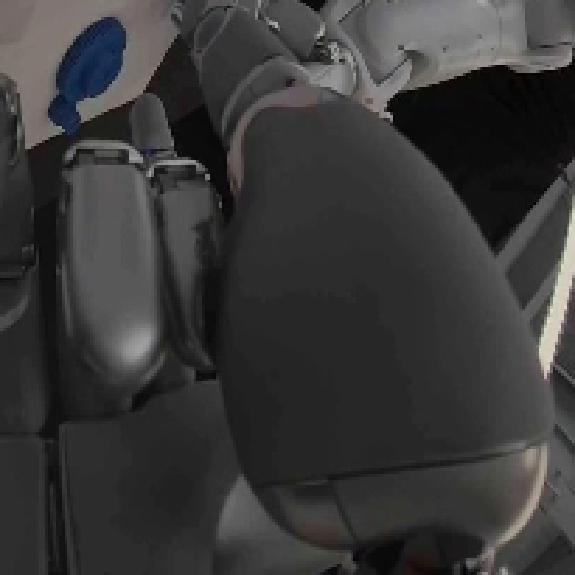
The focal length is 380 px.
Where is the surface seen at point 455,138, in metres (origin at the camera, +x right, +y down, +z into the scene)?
(0.621, -0.401, 1.252)

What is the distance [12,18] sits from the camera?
0.12 meters

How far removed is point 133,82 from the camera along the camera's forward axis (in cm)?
33.1

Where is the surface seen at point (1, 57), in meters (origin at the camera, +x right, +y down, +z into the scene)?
(-0.155, -0.090, 0.147)

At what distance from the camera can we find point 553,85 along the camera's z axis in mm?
1152

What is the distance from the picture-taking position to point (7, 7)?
0.12m

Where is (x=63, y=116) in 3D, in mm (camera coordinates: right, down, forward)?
(-163, -92, 228)

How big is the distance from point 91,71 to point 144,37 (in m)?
0.09

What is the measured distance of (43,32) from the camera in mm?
163

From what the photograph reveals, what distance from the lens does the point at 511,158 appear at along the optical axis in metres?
1.27

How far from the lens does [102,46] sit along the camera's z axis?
0.21m

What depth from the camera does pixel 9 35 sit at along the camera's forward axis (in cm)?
13.2

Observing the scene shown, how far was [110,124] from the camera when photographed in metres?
0.35
